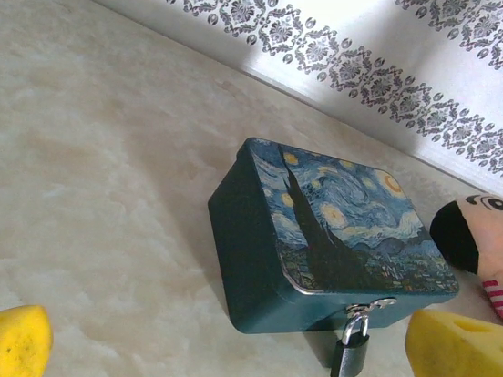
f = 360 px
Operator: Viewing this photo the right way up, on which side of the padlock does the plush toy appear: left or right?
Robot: Right
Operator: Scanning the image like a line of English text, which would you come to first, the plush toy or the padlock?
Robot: The padlock
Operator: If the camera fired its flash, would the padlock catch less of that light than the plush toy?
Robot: No
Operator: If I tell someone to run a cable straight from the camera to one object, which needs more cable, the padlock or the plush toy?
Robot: The plush toy
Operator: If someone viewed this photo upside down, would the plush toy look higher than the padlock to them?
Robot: No
